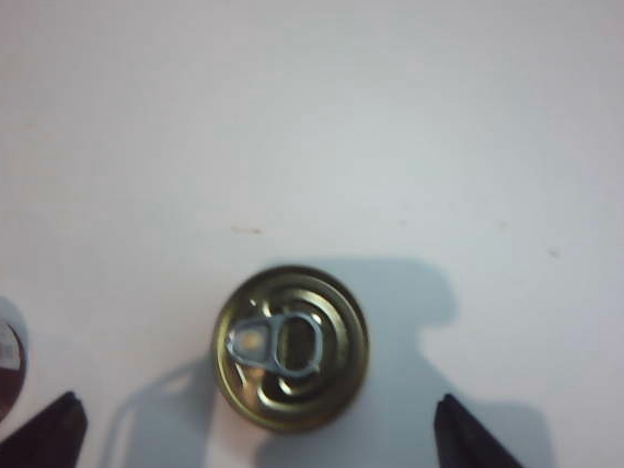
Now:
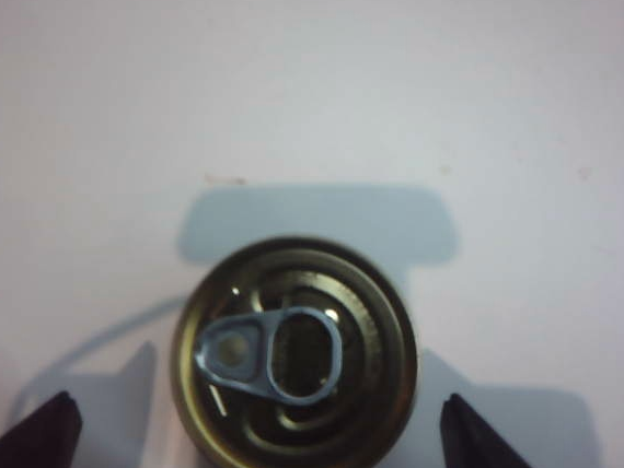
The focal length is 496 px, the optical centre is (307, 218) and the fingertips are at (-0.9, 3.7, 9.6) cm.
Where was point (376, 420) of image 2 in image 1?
[343, 387]
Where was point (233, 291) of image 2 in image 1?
[251, 302]
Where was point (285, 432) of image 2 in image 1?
[284, 395]
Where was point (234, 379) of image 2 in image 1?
[252, 360]
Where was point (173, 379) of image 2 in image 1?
[213, 359]
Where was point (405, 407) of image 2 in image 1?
[362, 378]
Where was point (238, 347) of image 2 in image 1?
[254, 339]
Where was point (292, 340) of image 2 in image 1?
[290, 335]
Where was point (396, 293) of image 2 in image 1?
[358, 305]
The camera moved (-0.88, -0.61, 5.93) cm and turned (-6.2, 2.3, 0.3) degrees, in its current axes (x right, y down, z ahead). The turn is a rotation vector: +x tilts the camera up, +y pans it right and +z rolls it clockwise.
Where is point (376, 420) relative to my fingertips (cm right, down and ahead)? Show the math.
Match in image 1: (343, 387)
Lens distortion: small
With the camera's turn undone = (343, 387) rotated by (6.2, -2.3, -0.3) degrees = (323, 329)
Parallax in y = 329 - 420 = -91 px
Pixels from centre = 329 - 218 = 111 px
Depth = (focal length × move down - pixels from centre × move ahead) / parallax = (496 × (-0.61) - 111 × 5.93) / (-91) = (-302.56 - 658.23) / (-91) = -960.79 / (-91) = 10.6 cm
Right of the camera = (x - centre x) × depth / focal length = (376 - 307) × 10.6 / 496 = 1.5 cm
Down from the camera = (y - centre y) × depth / focal length = (420 - 218) × 10.6 / 496 = 4.3 cm
From the fingertips = (right, down, depth) - fingertips = (1.5, 4.3, 10.6) - (-0.9, 3.7, 9.6) = (2.4, 0.6, 1.0) cm
Would the fingertips close on that exact spot? maybe
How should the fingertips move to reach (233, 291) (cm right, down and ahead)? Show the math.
Match in image 1: (251, 302)
Lens distortion: small
With the camera's turn undone = (251, 302) rotated by (6.2, -2.3, -0.3) degrees = (232, 248)
Parallax in y = 248 - 291 = -43 px
Pixels from centre = 248 - 218 = 30 px
Depth = (focal length × move down - pixels from centre × move ahead) / parallax = (496 × (-0.61) - 30 × 5.93) / (-43) = (-302.56 - 177.9) / (-43) = -480.46 / (-43) = 11.2 cm
Right of the camera = (x - centre x) × depth / focal length = (233 - 307) × 11.2 / 496 = -1.7 cm
Down from the camera = (y - centre y) × depth / focal length = (291 - 218) × 11.2 / 496 = 1.6 cm
From the fingertips = (right, down, depth) - fingertips = (-1.7, 1.6, 11.2) - (-0.9, 3.7, 9.6) = (-0.8, -2.1, 1.6) cm
Would the fingertips close on that exact spot? no
